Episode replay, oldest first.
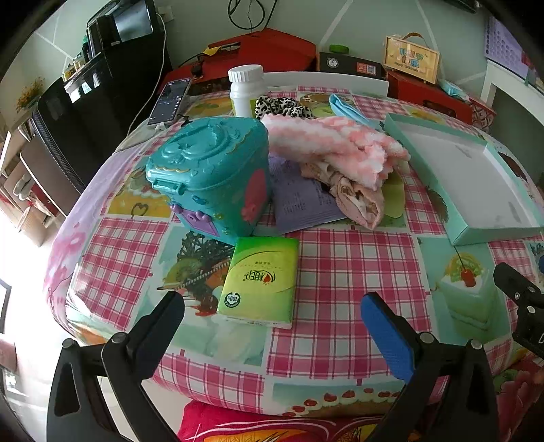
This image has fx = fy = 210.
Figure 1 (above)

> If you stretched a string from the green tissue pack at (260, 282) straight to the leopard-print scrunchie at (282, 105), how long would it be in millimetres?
That's roughly 255 millimeters.
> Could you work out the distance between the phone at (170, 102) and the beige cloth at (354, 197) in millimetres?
About 464 millimeters.
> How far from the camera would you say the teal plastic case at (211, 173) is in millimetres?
Somewhere near 113 millimeters.
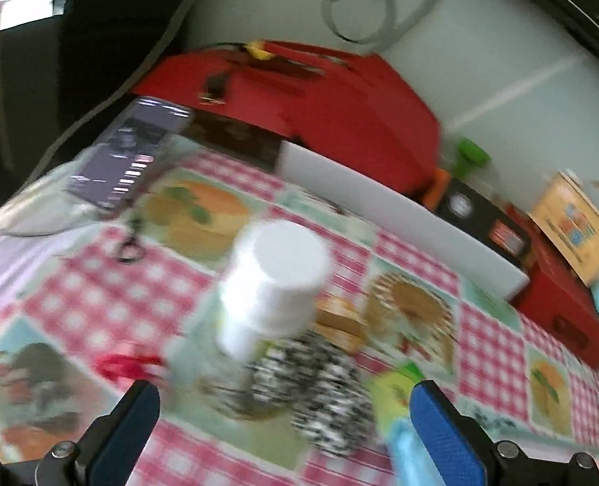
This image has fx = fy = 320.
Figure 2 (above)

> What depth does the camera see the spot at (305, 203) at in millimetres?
379 millimeters from the camera.
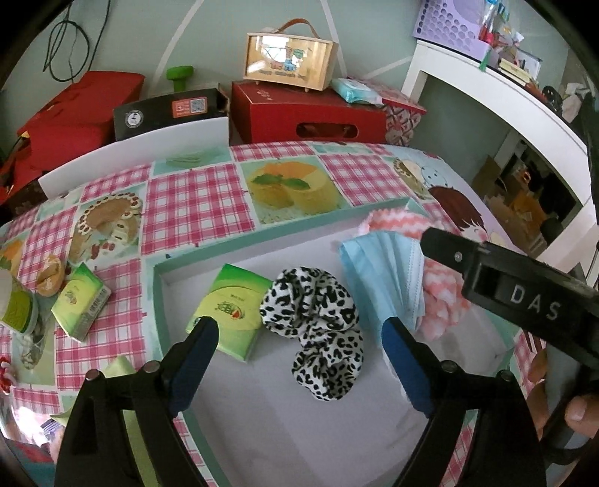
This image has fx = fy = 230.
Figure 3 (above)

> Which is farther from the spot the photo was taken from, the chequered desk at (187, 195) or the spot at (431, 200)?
The spot at (431, 200) is deeper.
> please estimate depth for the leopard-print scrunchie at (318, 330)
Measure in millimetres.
I'd estimate 152 millimeters.
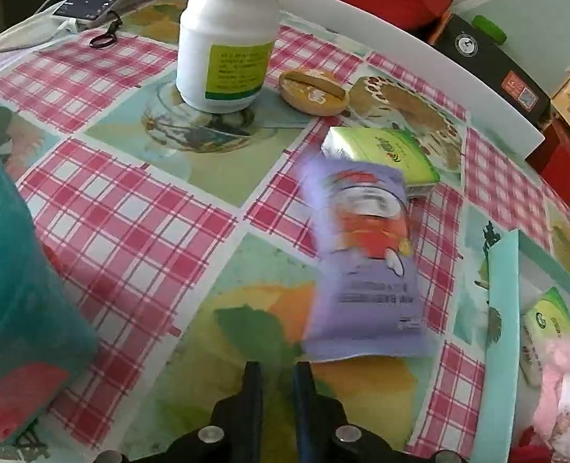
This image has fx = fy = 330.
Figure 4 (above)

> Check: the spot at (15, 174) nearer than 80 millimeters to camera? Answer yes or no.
No
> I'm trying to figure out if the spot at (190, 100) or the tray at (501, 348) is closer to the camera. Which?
Closer: the tray at (501, 348)
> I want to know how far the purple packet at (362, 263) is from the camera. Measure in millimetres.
It's roughly 142 millimeters from the lens.
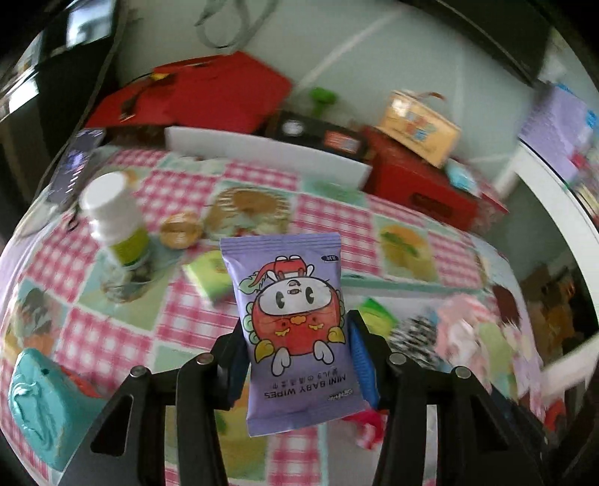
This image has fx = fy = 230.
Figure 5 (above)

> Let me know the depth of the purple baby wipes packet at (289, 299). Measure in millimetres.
The purple baby wipes packet at (289, 299) sits about 106 millimeters away.
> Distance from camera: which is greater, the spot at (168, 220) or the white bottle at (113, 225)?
It would be the spot at (168, 220).
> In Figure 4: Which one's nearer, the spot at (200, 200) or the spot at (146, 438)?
The spot at (146, 438) sits closer.
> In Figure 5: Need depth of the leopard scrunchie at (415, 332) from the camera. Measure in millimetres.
Around 199 millimeters.
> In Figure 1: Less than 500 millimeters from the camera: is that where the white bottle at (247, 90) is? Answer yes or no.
Yes
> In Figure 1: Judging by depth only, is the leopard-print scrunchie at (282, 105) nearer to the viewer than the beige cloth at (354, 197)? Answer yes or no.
No
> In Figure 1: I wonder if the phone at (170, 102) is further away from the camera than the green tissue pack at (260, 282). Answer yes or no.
Yes
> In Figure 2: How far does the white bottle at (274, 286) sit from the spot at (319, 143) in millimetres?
Roughly 321 millimeters in a straight line.
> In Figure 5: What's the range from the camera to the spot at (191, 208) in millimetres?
About 285 millimeters.
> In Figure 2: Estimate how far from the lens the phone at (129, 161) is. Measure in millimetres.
Around 304 millimeters.
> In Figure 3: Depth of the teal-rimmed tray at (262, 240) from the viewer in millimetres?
The depth is 201 millimeters.
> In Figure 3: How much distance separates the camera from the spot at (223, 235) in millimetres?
Its depth is about 223 millimeters.
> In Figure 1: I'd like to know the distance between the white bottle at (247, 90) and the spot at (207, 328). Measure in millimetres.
roughly 297 millimeters
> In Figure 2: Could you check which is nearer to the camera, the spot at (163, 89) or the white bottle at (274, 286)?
It's the white bottle at (274, 286).
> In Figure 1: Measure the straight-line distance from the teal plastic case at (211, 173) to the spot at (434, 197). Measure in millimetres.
Just about 224 millimeters.
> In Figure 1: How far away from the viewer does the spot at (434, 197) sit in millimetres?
About 176 millimeters.
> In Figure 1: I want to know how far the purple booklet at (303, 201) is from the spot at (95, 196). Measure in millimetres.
About 328 millimeters.
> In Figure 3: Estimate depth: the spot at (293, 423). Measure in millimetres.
Its depth is about 135 millimeters.
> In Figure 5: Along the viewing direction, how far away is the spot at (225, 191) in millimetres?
I'd say 315 millimeters.
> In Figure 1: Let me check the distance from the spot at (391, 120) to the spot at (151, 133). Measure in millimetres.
Roughly 457 millimeters in a straight line.
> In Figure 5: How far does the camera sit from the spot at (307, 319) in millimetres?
The camera is 105 millimeters from the spot at (307, 319).
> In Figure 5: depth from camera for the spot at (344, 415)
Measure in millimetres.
Somewhere near 100 millimeters.
